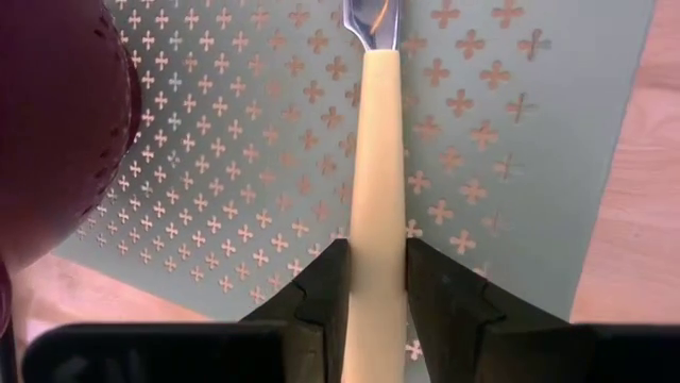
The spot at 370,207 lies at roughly 10.3 cm from the camera.
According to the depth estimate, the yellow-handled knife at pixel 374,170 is 10.4 cm from the camera.
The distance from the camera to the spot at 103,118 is 10.2 cm.
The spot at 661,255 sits 20.5 cm from the camera.
